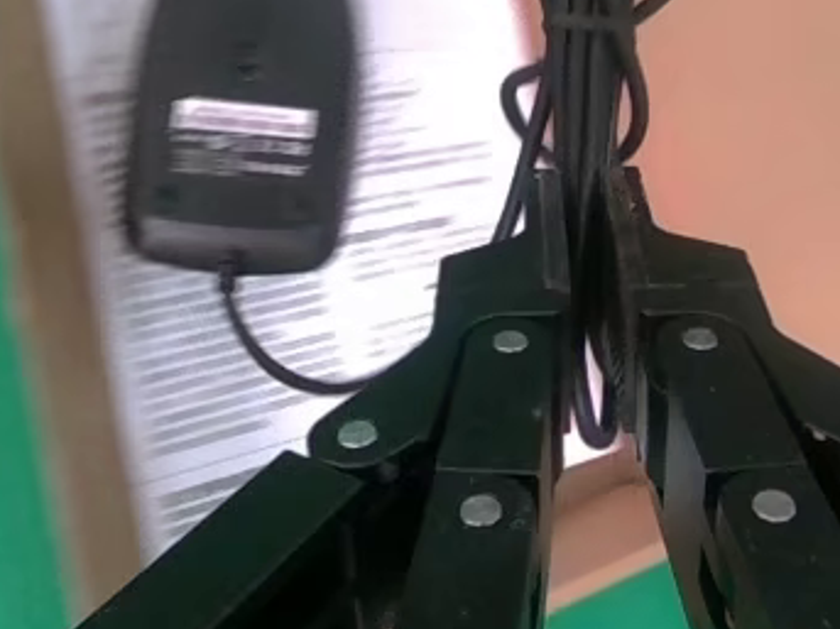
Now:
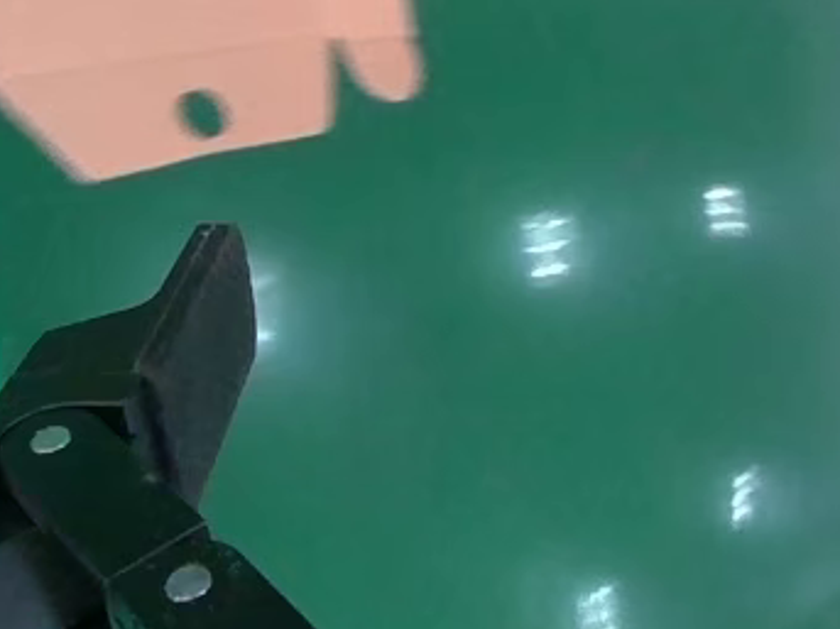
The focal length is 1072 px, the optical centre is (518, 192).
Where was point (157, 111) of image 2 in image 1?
out of view
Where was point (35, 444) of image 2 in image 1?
on the gripper
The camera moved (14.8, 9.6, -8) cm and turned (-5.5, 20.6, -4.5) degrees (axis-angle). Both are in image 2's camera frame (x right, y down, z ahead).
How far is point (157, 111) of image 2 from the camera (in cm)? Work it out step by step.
In image 1: out of view, so can't triangulate
Depth ≈ 46.0 cm
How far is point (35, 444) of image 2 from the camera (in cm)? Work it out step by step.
In image 1: it moves with the camera, so can't triangulate
Depth ≈ 10.0 cm
